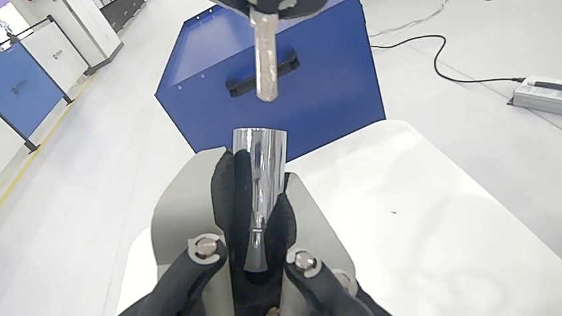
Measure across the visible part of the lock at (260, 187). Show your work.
True size ≈ 4.8 cm
Edge pixels: (260, 128), (260, 271)
Size in pixels = 271 - 128 = 143 px
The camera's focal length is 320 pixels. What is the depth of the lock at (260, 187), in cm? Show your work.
Depth = focal length × true size / size in pixels = 320 × 4.8 / 143 = 10.7 cm
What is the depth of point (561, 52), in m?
1.403
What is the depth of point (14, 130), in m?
3.772
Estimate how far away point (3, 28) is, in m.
4.935
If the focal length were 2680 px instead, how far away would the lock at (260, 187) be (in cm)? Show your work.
Depth = focal length × true size / size in pixels = 2680 × 4.8 / 143 = 90.0 cm
